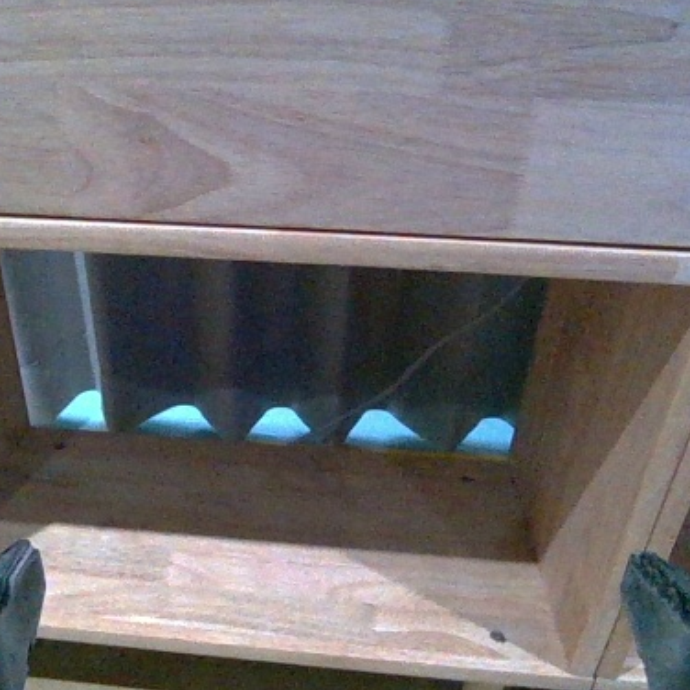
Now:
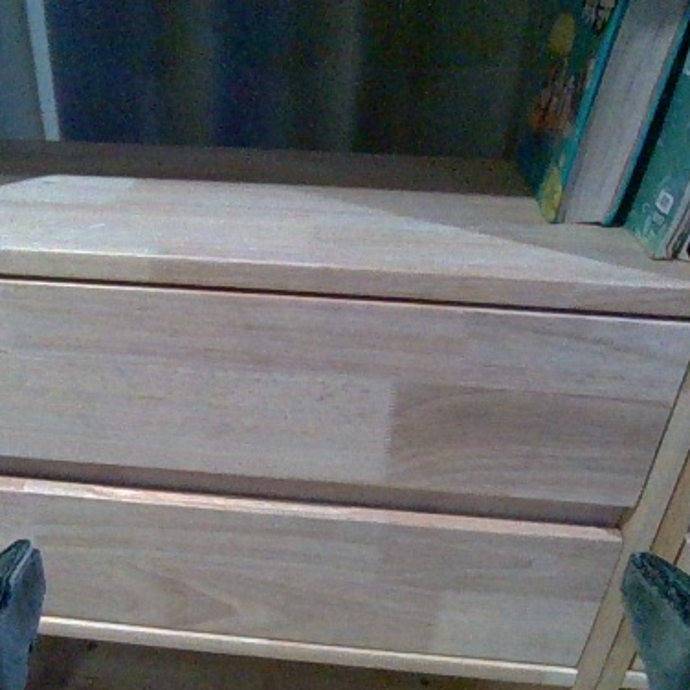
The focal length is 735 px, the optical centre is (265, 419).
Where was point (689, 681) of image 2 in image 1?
on the gripper
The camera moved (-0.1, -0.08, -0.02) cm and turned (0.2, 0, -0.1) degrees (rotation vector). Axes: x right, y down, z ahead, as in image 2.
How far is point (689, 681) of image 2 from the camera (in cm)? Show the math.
In image 1: it moves with the camera, so can't triangulate
Depth by eye ~ 8.7 cm
